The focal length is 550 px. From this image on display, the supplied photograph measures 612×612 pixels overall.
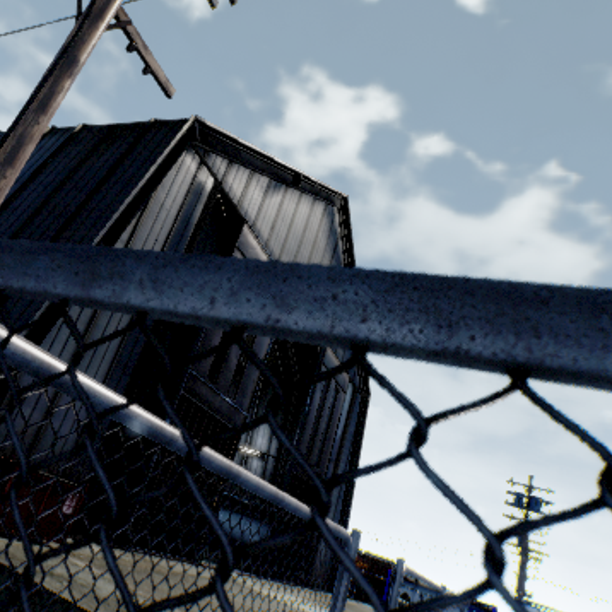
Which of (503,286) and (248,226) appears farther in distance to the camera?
(248,226)

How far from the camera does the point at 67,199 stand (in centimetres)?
1352

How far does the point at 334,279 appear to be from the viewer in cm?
43

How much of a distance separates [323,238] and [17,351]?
24.6m

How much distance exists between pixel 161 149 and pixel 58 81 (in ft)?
34.7

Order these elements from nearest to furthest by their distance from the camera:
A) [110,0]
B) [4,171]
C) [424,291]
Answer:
[424,291] < [4,171] < [110,0]

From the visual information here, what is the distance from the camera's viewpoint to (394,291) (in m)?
0.41

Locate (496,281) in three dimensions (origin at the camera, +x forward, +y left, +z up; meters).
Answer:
(0.39, -0.13, 0.02)

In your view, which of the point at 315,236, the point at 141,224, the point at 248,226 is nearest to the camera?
the point at 141,224

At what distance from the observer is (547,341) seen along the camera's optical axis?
369mm

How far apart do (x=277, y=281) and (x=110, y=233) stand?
13244 millimetres

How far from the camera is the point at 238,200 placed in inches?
710

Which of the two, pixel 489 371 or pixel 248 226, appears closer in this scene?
pixel 489 371

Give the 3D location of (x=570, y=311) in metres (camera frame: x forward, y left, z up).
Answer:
(0.37, -0.16, 0.00)

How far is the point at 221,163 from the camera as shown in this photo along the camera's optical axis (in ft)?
55.2

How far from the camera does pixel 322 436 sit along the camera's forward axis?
90.7ft

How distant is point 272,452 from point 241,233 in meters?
20.7

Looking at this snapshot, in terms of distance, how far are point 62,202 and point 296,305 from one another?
1476 centimetres

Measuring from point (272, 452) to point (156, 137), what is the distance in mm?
24996

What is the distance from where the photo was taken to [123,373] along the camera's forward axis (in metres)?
13.8

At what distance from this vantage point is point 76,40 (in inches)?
158

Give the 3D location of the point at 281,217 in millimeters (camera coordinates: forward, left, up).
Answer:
(21148, 1030, 3479)

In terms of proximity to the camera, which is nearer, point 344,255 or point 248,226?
point 248,226
